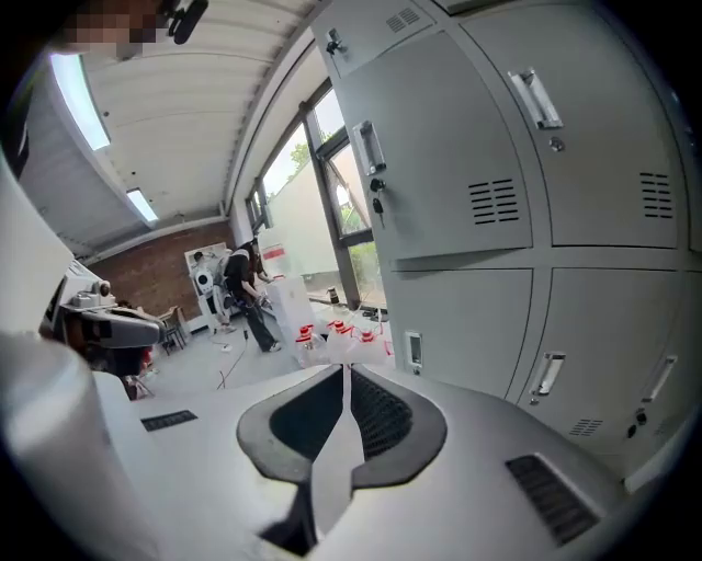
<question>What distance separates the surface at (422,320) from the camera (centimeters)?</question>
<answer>33.6</answer>
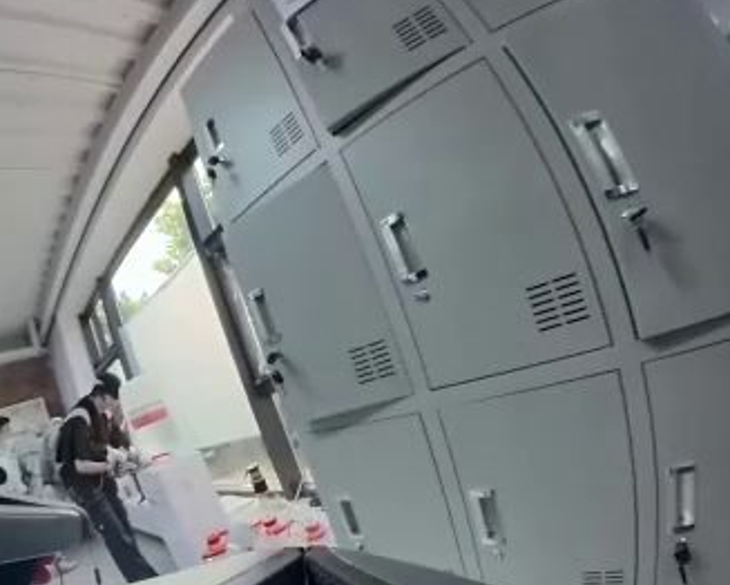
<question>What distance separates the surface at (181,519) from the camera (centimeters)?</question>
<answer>122.9</answer>
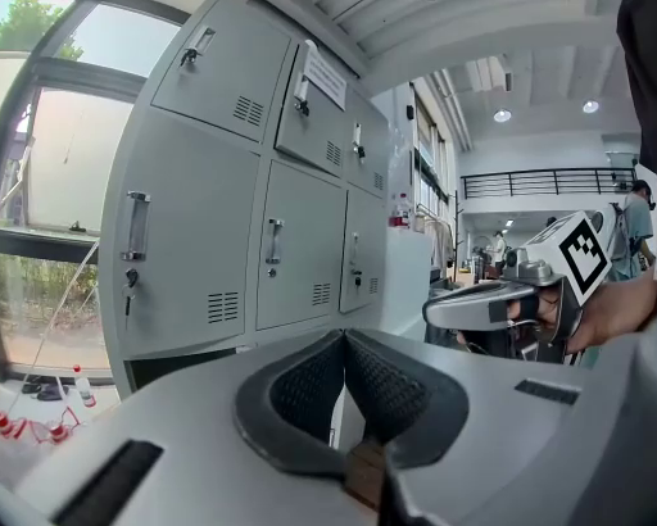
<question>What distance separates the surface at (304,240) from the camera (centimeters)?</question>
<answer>53.6</answer>
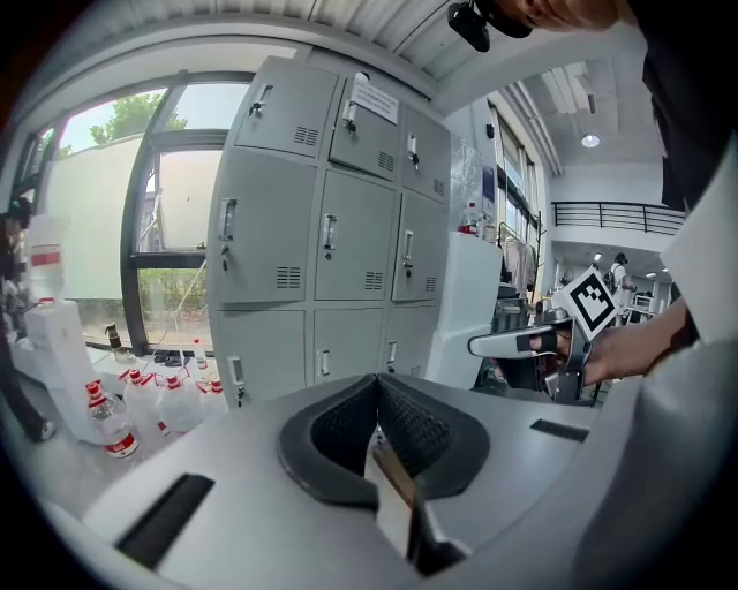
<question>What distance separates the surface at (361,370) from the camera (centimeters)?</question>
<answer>67.4</answer>
